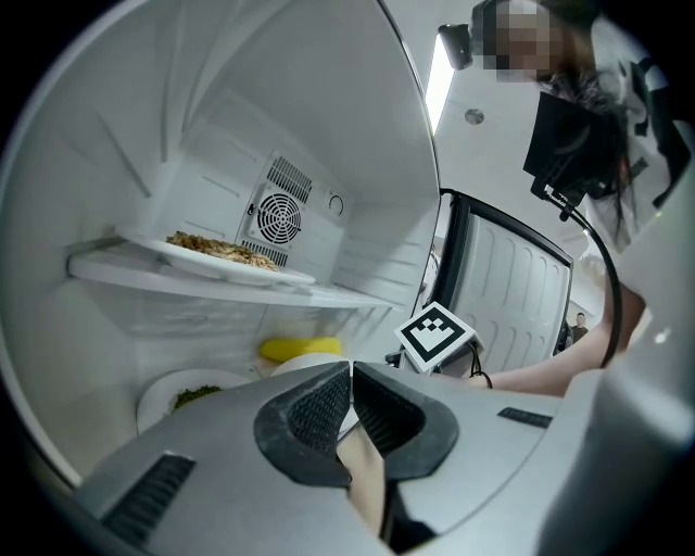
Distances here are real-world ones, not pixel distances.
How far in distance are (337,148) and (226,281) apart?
0.893 ft

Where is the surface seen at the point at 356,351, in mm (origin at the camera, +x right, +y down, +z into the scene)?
(16, 153, 329)

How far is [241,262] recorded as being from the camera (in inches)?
3.36

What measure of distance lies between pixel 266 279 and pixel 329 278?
0.979 ft

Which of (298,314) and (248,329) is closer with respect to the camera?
(248,329)

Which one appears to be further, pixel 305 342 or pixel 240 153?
pixel 305 342

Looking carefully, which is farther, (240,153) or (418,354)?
(240,153)

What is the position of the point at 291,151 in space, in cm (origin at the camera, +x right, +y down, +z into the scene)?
(-9.7, -21.5, 22.7)

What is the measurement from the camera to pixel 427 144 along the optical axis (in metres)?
0.17

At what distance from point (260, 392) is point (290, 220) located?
0.26 meters

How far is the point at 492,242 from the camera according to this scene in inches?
10.50

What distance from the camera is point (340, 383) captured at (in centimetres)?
9.0

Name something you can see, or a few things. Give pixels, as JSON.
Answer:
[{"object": "open fridge door", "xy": [510, 292]}]

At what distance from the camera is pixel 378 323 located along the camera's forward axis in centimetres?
31.7

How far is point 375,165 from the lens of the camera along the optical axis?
0.25 metres

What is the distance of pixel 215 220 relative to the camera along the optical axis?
0.17 m

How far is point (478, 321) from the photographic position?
26.6cm

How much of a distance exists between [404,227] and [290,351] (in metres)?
0.33
